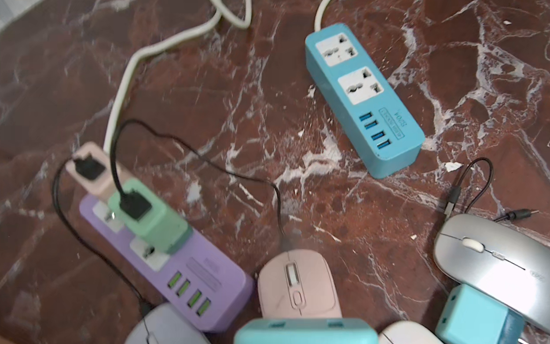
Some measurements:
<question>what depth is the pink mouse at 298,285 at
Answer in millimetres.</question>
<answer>211 mm</answer>
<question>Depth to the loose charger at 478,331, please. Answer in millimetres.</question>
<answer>182 mm</answer>
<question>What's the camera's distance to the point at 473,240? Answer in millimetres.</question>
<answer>214 mm</answer>
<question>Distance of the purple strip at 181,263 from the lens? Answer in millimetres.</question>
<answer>234 mm</answer>
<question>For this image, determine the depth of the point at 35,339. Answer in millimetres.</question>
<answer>257 mm</answer>
